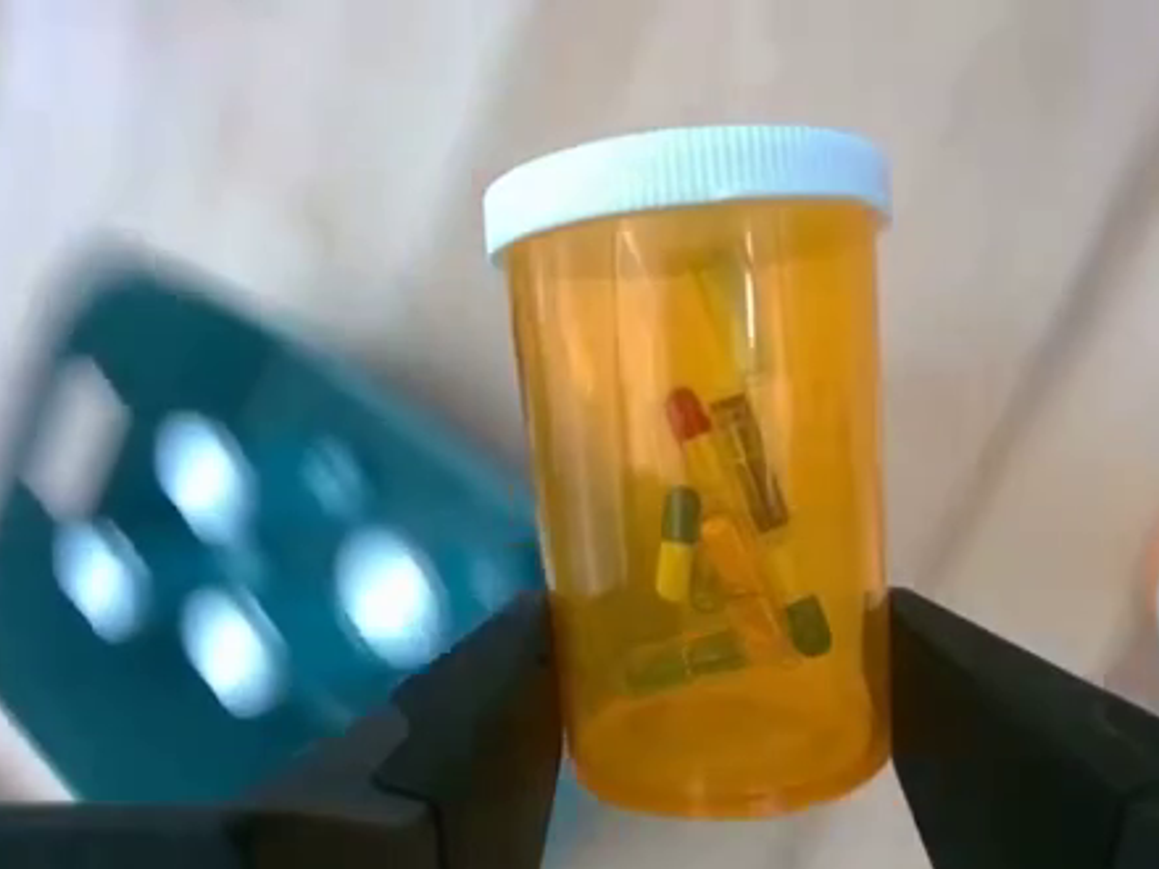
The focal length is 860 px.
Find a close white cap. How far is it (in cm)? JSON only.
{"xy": [720, 161], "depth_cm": 7.6}
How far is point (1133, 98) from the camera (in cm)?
20.2
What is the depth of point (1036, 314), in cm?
21.1
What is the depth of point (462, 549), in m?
0.215
